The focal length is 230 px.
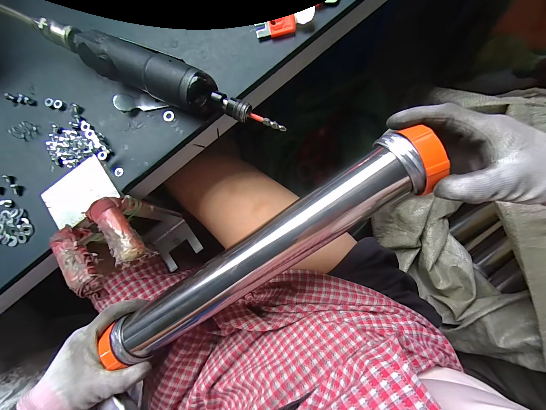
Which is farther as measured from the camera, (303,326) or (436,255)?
(436,255)

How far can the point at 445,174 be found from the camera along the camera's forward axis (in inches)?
7.36

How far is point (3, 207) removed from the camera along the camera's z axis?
24.5 cm

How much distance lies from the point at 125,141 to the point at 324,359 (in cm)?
31.1

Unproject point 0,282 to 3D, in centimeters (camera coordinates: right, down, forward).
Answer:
(-29.2, 8.3, 24.8)

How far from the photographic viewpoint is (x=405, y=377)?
16.2 centimetres

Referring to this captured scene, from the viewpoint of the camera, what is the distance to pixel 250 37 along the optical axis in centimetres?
25.4

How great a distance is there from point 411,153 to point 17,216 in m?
0.394

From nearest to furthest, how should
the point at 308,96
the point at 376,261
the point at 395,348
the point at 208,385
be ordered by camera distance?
the point at 395,348 < the point at 208,385 < the point at 376,261 < the point at 308,96

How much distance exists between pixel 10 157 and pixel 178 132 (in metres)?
0.193

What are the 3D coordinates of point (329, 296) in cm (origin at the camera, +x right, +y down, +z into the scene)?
(6.9, 11.3, 28.6)

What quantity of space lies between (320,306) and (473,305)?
38.1 cm

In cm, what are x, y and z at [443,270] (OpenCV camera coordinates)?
(35.4, 13.7, 48.0)

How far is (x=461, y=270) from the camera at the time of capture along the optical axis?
0.461 metres

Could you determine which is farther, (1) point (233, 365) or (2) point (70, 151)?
(1) point (233, 365)

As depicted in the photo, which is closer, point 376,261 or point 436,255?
point 376,261

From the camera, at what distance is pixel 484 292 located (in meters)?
0.464

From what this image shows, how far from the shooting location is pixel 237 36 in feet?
0.837

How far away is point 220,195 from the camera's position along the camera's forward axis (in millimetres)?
312

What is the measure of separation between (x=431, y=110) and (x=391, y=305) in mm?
223

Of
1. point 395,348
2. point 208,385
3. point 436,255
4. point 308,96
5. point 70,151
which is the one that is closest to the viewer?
point 395,348

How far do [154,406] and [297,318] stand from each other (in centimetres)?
21.5

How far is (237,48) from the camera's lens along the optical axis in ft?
0.833
